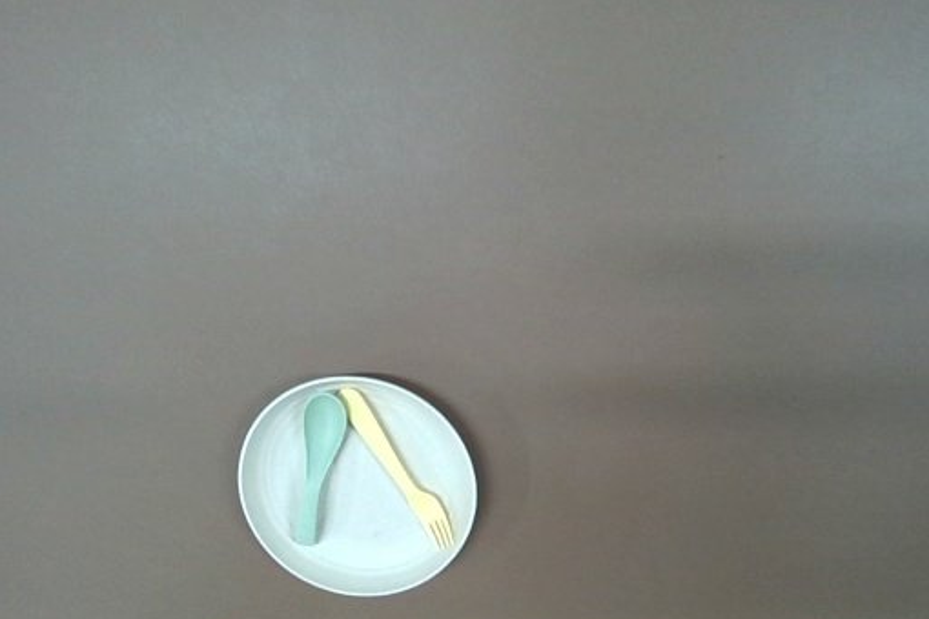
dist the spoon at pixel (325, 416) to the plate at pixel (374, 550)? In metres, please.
0.135 m
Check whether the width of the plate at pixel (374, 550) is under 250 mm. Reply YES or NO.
YES
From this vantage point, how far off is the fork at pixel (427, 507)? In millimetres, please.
602 mm
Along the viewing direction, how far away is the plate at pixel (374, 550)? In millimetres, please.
624 mm
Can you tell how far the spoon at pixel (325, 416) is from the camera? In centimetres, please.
56.8 cm
